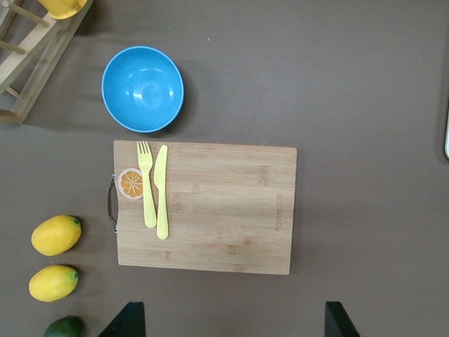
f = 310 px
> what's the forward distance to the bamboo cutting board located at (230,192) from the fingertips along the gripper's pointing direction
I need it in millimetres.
386 mm
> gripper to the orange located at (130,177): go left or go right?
left
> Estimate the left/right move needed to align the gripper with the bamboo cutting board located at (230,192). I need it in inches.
left 1.3 in
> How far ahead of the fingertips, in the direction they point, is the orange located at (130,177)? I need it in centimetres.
38.5 cm
